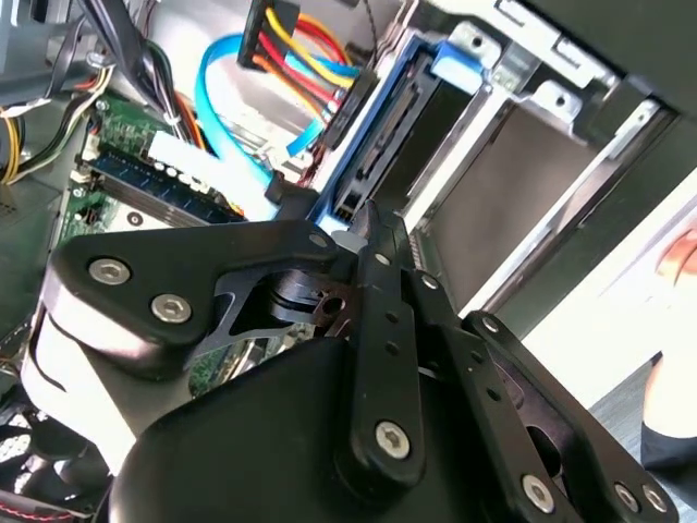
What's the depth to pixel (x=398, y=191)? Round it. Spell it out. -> Seven inches.
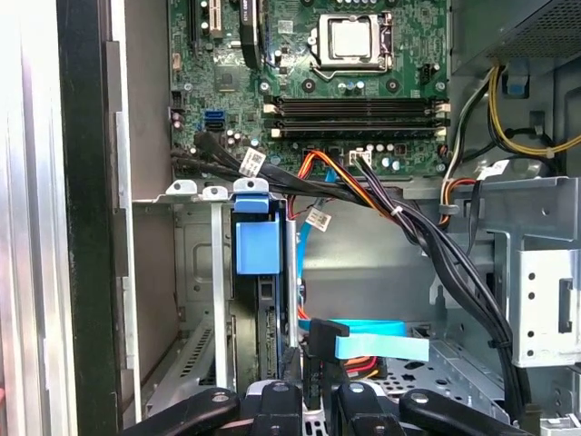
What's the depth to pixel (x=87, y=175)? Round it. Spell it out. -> Six inches.
